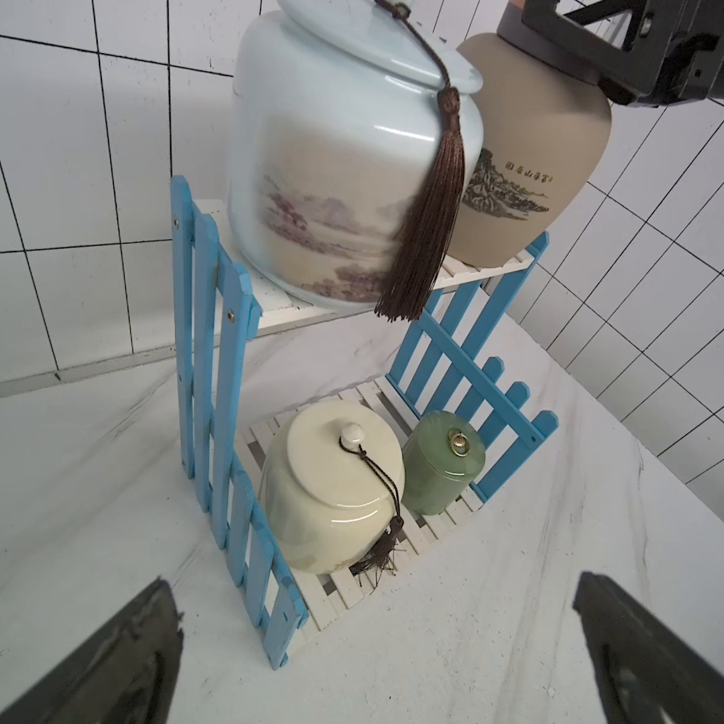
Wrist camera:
Identify whether the matte tan canister at pixel (523, 188) is left or right of the gripper in the image. Reply in plain English.
To grasp the matte tan canister at pixel (523, 188), the jaws have to slide right.

Determine whether the glossy pale-blue canister at pixel (336, 158) is within 9 cm of the end-effector fingertips.
no

Distance from the jaw tips to the cream canister at pixel (330, 496) along the approach axis? Reply in plain English.
The approach-axis offset between the TCP and the cream canister at pixel (330, 496) is 16.7 cm.

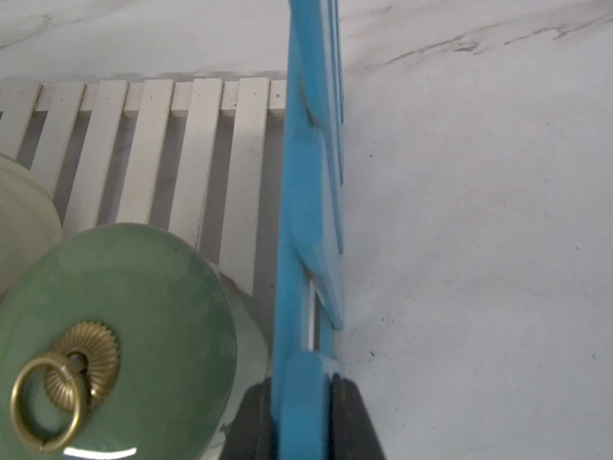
Identify whether the green canister at pixel (102, 395) is left or right of the gripper in the image. Reply in plain English.
To grasp the green canister at pixel (102, 395), the jaws have to slide left.

Distance from the jaw tips to the green canister at pixel (102, 395) along the approach axis? Reply in plain English.
The approach-axis offset between the TCP and the green canister at pixel (102, 395) is 1.1 cm.

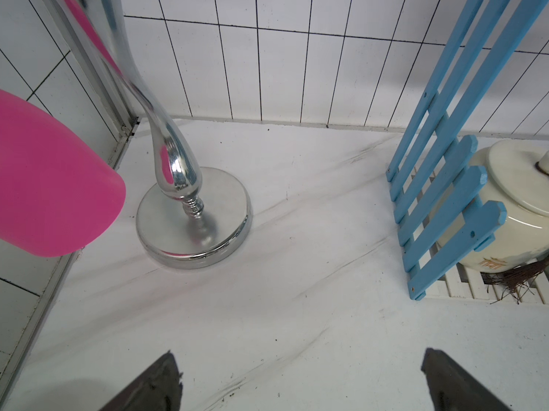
Identify whether the cream canister at pixel (516, 225) is left or right of the gripper in the image. Reply in plain English.
To grasp the cream canister at pixel (516, 225), the jaws have to slide right.

Distance from the jaw tips to the cream canister at pixel (516, 225) along the approach axis? Reply in plain English.
The approach-axis offset between the TCP and the cream canister at pixel (516, 225) is 14.1 cm.

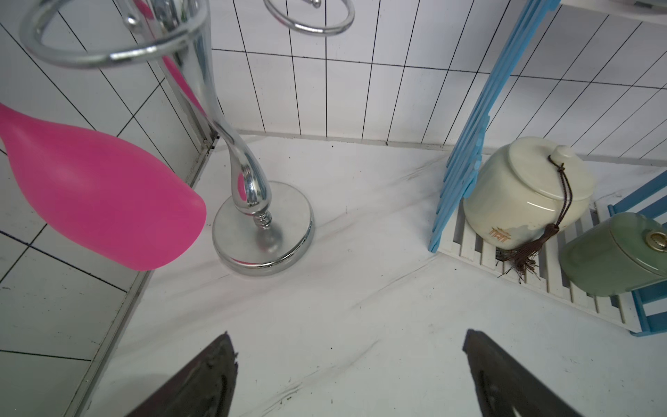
Identify whether the stand at pixel (288, 223) is left or right of the gripper in the image. Reply in plain English.
To grasp the stand at pixel (288, 223), the jaws have to slide left.

Distance from the jaw tips to the stand at pixel (288, 223) along the approach axis? Reply in plain English.
The approach-axis offset between the TCP and the stand at pixel (288, 223) is 23.3 cm.

